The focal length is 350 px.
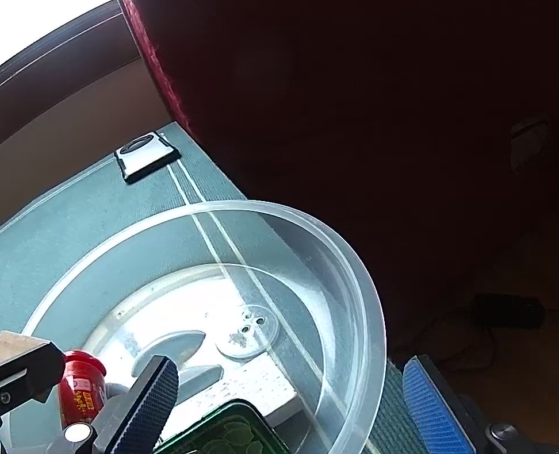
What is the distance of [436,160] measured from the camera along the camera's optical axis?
2.347 feet

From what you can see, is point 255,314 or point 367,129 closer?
point 255,314

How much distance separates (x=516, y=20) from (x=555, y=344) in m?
0.870

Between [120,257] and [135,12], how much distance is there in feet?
1.287

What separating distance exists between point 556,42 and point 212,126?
3.715 feet

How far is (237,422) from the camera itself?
11.5 centimetres

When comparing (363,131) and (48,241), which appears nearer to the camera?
(48,241)

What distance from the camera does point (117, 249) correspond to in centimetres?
24.2

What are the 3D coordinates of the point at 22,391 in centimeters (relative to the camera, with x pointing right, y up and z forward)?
(-10.4, -6.2, 10.3)

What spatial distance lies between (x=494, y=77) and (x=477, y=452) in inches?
35.95

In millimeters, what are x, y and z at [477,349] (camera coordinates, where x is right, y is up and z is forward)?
(506, -303, 763)

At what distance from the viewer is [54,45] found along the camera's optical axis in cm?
56.2

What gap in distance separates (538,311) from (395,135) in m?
0.623

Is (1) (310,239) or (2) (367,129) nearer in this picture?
(1) (310,239)

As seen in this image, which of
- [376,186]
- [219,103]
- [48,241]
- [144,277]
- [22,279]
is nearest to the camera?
[144,277]

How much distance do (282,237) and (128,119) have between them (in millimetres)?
583

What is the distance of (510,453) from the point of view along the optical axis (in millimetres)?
54

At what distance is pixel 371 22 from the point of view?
528 millimetres

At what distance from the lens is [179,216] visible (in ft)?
0.817

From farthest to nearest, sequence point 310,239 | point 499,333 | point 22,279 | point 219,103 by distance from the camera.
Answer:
point 499,333
point 219,103
point 22,279
point 310,239

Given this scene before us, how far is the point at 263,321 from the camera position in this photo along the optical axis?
0.638ft

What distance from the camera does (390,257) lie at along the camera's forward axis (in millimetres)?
764

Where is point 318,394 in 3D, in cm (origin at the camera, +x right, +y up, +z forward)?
(1.8, -7.8, 15.2)
